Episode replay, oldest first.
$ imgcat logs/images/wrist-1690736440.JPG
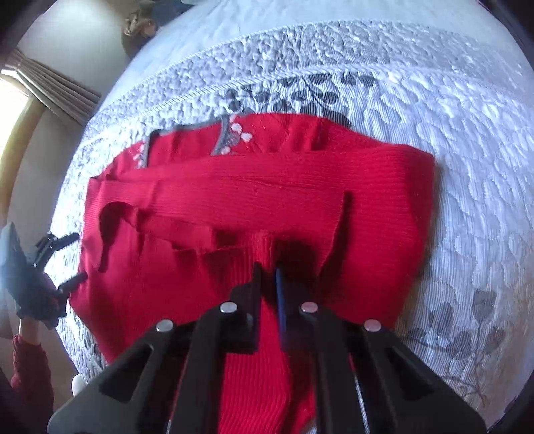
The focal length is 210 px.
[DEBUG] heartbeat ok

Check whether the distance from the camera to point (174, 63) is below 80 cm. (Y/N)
Y
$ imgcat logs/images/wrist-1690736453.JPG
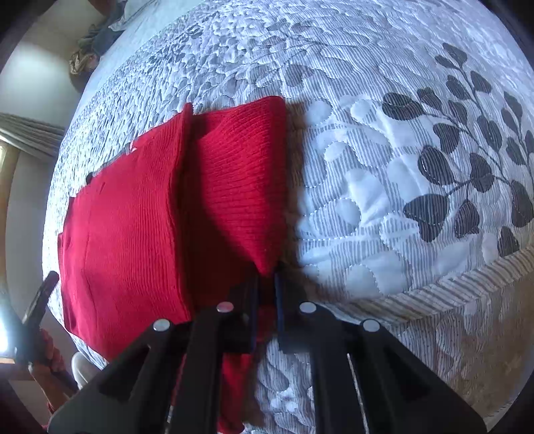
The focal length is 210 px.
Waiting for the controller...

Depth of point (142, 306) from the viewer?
~13.0 cm
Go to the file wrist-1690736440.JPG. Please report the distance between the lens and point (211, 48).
~30.0 cm
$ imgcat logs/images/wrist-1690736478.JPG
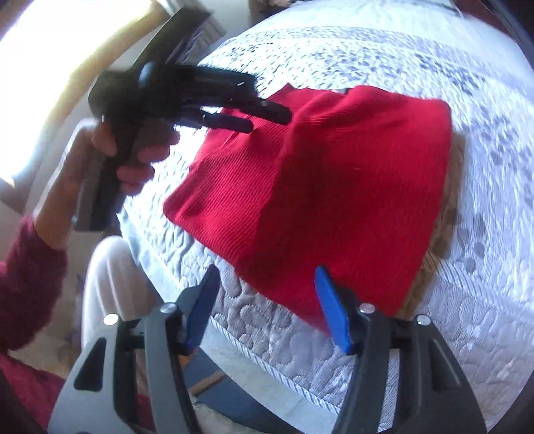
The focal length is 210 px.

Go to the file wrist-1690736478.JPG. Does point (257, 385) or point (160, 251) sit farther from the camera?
Point (160, 251)
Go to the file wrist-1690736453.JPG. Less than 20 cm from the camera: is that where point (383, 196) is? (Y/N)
Y
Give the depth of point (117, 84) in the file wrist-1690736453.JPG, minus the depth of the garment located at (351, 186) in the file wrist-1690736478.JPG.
17.2 cm
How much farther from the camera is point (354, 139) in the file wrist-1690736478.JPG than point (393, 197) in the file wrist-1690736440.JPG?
6.9 cm
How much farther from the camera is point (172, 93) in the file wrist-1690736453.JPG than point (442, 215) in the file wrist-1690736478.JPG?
5.8 cm
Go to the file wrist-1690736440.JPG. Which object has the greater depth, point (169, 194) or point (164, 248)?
Point (169, 194)
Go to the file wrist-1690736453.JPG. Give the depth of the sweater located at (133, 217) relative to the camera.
~14.8 cm
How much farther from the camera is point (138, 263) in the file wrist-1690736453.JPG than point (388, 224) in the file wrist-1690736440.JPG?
2.5 cm
